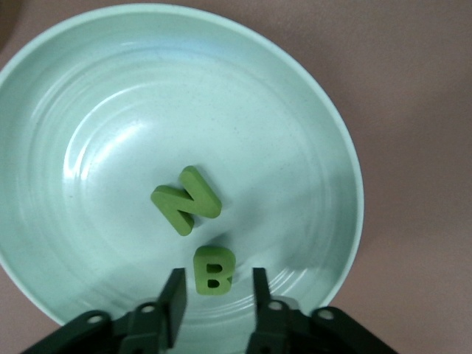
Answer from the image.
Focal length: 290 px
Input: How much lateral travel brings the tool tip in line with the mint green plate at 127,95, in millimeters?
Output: Left: 46 mm.
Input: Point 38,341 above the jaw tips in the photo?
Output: No.
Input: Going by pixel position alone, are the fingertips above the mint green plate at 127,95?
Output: No.
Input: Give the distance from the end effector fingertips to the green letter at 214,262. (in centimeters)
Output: 1.1 cm.
